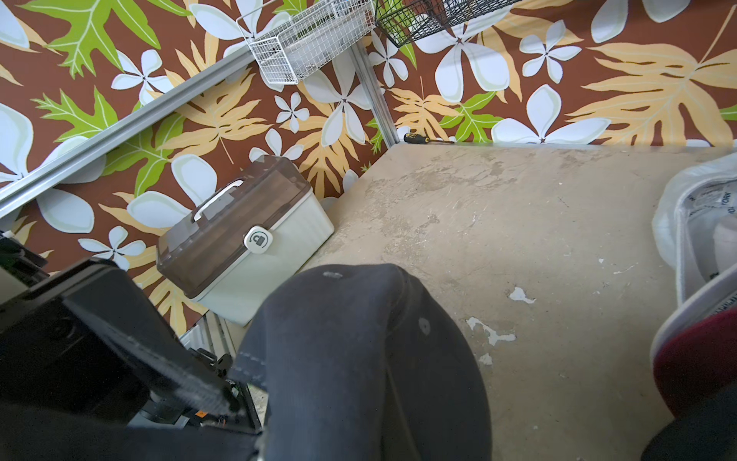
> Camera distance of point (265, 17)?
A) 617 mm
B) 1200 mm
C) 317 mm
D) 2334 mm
A) 617 mm
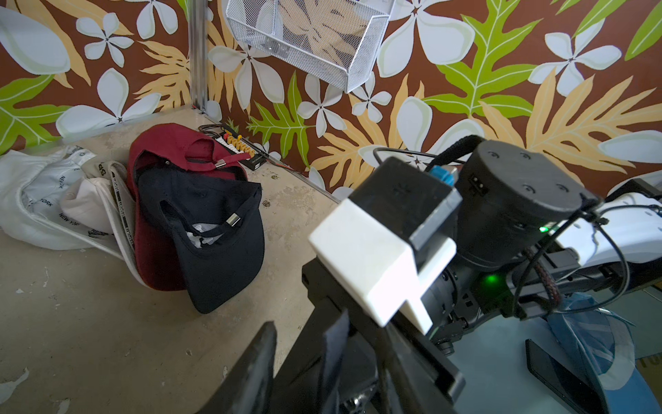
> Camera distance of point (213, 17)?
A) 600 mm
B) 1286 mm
A) 600 mm
